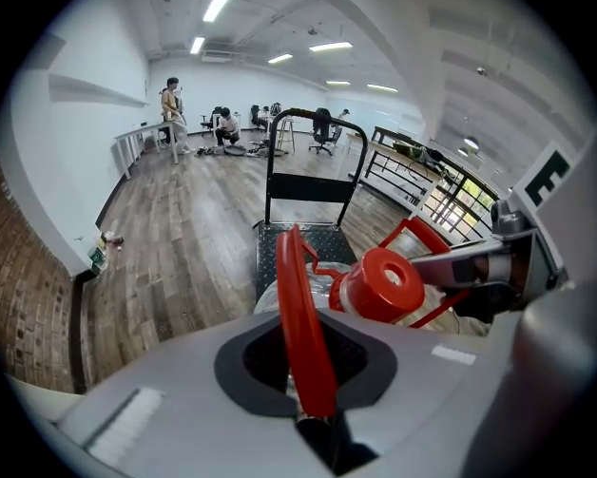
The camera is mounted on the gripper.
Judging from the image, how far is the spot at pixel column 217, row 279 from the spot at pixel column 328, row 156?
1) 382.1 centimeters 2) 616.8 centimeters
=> 1
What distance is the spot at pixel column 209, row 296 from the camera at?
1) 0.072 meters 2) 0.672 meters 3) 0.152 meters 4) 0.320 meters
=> 2
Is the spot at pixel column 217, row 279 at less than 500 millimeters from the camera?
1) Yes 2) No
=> 2
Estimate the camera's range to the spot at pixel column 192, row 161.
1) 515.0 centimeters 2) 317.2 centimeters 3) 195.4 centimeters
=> 3
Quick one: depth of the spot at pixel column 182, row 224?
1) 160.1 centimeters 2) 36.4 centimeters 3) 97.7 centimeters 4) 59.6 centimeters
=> 3
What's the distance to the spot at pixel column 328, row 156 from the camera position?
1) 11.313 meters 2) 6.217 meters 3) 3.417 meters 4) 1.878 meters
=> 3
